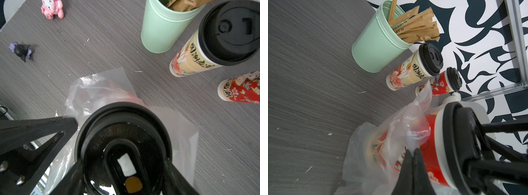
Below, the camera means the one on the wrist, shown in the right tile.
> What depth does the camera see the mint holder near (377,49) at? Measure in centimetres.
about 26.3cm
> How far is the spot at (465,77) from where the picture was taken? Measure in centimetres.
about 66.0cm
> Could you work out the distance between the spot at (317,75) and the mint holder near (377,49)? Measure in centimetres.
about 13.7cm
